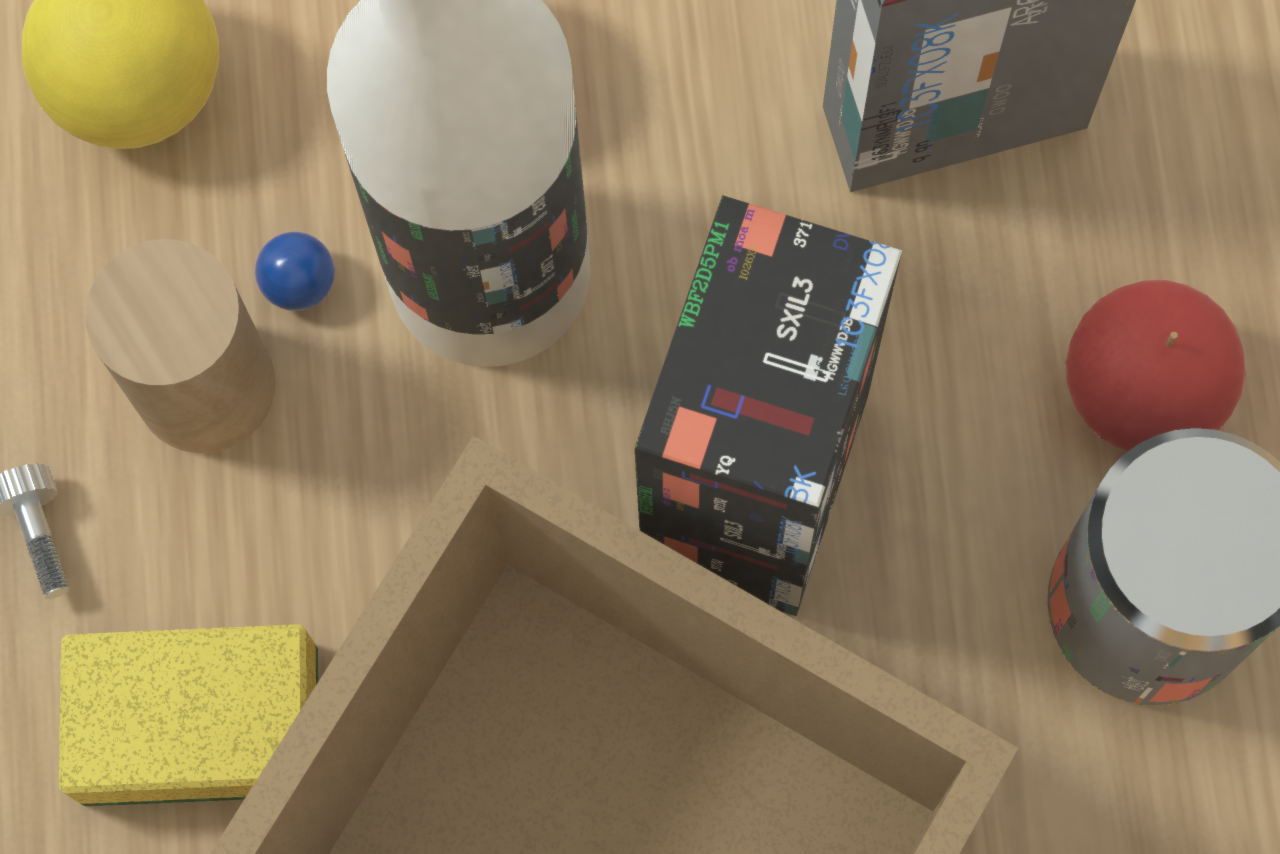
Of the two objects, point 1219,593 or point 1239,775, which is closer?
point 1219,593

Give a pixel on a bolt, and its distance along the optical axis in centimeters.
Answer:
[32,521], 99.1 centimeters

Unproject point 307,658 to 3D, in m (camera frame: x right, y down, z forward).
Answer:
(-0.116, 0.081, 0.962)

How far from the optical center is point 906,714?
86.3 cm

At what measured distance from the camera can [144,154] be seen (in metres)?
1.046

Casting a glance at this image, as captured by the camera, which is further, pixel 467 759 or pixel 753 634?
pixel 467 759

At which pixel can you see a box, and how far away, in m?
[762, 397], 0.844 m

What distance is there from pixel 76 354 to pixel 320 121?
128mm

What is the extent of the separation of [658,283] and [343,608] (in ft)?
0.552

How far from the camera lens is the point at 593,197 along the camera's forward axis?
1.039 meters

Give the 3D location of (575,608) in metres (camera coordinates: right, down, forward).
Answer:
(-0.023, 0.065, 0.993)

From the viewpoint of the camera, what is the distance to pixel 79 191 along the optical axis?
3.420ft

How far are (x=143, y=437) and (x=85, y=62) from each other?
0.455ft

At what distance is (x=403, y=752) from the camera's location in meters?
0.980

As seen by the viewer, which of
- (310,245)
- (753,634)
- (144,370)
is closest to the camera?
(753,634)

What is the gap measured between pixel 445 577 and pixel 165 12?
242 mm

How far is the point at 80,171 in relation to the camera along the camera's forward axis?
3.427 feet

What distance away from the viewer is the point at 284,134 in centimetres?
104.7

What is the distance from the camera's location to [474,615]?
0.990m
